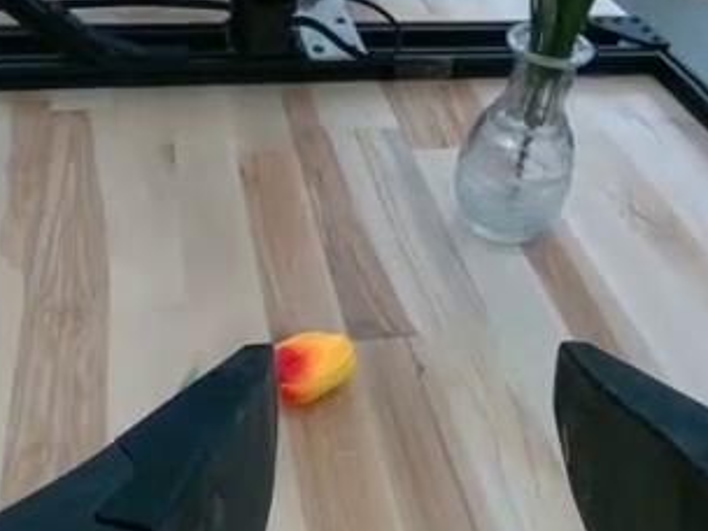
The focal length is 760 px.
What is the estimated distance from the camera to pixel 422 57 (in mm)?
663

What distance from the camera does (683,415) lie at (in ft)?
0.267

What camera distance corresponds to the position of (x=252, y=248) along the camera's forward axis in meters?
0.484

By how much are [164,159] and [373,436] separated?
27.2cm

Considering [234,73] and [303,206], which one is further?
[234,73]

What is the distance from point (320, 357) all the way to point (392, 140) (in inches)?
10.10

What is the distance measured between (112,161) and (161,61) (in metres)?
0.119

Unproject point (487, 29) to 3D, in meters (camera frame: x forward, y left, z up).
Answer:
(0.699, -0.124, 0.220)

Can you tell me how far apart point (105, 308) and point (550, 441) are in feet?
0.839

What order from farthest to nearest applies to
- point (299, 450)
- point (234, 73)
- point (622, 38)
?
point (622, 38)
point (234, 73)
point (299, 450)

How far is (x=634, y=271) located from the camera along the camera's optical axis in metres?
0.502

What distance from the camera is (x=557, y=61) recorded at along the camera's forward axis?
1.356 ft

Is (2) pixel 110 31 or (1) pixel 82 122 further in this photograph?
(2) pixel 110 31

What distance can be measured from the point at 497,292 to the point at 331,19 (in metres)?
0.339

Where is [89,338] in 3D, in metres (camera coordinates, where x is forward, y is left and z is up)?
(0.415, 0.145, -0.040)

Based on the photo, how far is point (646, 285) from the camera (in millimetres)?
491

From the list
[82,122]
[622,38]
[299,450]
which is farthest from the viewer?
[622,38]

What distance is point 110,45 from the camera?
0.605 metres

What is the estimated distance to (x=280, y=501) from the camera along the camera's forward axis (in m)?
0.354

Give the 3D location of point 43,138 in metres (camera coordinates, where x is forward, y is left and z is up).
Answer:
(0.552, 0.229, 0.094)

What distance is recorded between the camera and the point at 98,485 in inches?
2.57

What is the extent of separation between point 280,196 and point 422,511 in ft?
0.815

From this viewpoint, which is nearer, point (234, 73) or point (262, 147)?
point (262, 147)
